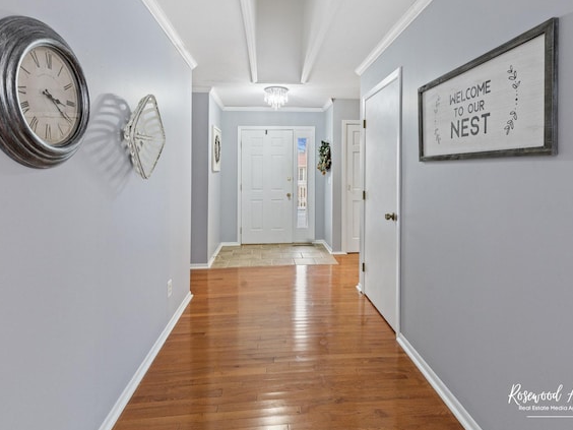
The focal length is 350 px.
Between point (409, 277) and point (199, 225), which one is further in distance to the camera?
point (199, 225)

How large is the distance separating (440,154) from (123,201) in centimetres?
177

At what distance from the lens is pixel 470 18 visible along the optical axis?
5.49 feet

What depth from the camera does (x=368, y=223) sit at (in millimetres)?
3509

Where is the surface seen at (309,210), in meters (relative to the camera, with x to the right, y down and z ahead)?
(0.41, -0.07, 6.35)

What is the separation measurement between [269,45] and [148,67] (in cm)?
198

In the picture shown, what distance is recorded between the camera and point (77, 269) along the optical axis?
1460 mm

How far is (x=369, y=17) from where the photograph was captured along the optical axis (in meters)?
2.51

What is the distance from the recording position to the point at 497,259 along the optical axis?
149 centimetres

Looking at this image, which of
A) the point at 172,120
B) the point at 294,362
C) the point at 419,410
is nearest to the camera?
the point at 419,410

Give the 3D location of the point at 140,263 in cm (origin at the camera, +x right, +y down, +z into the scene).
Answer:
(-89, 30, 219)

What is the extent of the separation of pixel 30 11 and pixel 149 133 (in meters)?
1.08

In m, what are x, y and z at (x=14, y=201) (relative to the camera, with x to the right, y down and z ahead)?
(-0.84, -0.04, 1.12)

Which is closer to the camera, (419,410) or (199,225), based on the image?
(419,410)

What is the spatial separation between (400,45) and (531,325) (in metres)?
2.11

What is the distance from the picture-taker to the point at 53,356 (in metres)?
1.30

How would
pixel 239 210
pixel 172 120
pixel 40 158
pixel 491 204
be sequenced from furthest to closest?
pixel 239 210, pixel 172 120, pixel 491 204, pixel 40 158

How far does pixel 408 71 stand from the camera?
96.3 inches

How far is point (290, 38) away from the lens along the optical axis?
12.8 ft

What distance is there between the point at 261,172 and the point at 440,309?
4.70 meters

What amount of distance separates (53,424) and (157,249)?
4.40 feet

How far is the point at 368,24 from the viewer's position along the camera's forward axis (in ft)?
8.61

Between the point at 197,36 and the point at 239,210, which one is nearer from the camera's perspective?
the point at 197,36
